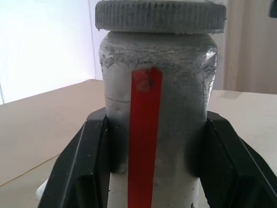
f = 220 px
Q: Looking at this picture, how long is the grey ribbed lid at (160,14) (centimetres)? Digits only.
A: 4.2
